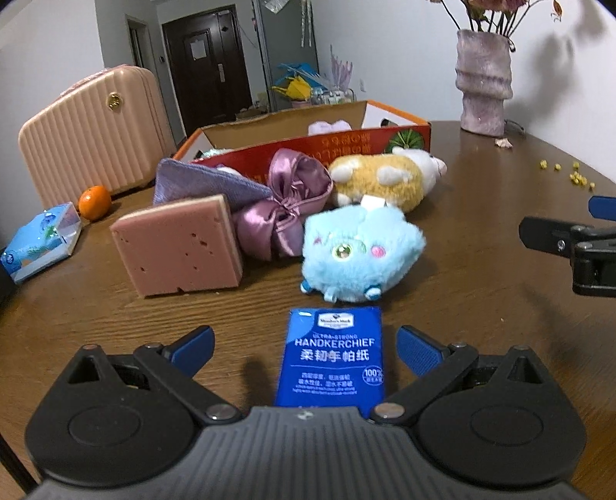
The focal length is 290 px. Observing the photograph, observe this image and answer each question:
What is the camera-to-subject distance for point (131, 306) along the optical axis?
22.6 centimetres

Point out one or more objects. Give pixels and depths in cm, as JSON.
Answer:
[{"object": "light-blue plush", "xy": [360, 254], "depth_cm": 18.6}, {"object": "blue tissue pack", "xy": [330, 356], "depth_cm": 14.0}]

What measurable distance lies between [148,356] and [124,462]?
4.9cm

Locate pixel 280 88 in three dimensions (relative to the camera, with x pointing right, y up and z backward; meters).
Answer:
(-0.242, 1.603, -2.394)

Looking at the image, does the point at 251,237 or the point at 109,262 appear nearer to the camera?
the point at 251,237

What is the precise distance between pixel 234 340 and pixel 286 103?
297.7 centimetres

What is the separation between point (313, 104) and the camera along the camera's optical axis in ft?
6.629

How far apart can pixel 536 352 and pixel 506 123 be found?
0.673 m

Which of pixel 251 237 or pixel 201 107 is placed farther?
pixel 201 107

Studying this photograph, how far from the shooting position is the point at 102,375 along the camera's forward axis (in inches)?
2.56

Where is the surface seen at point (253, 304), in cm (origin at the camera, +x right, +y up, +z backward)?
(-4.0, -3.5, -21.4)

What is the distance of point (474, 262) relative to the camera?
21.6cm

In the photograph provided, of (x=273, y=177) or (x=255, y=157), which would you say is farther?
(x=255, y=157)

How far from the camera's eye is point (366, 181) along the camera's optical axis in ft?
0.862

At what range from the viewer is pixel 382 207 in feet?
0.728

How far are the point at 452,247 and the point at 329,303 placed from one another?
0.125m

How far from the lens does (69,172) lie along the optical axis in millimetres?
391

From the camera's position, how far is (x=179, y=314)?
21.3 cm
